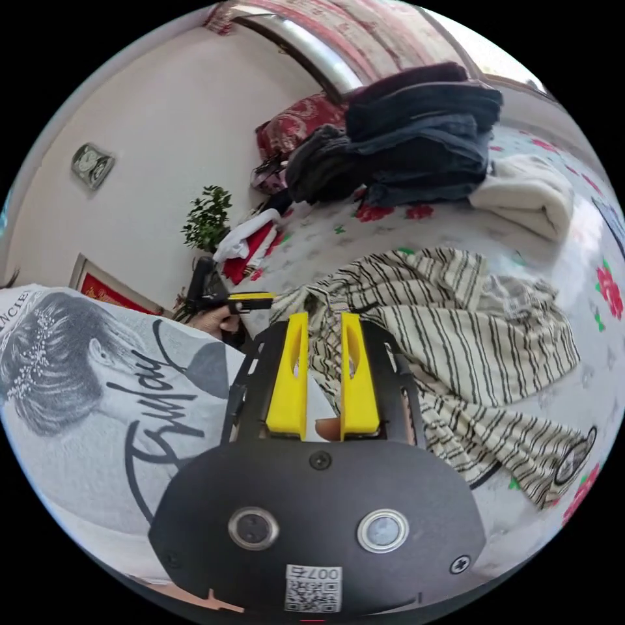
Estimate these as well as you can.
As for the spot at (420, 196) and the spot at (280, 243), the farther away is the spot at (280, 243).
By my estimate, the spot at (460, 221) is 36.0 centimetres from the camera.
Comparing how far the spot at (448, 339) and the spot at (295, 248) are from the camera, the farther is the spot at (295, 248).
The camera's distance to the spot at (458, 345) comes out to 24.6 centimetres.
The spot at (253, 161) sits 135.7 centimetres from the camera.
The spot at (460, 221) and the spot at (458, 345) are 36.7 centimetres apart.
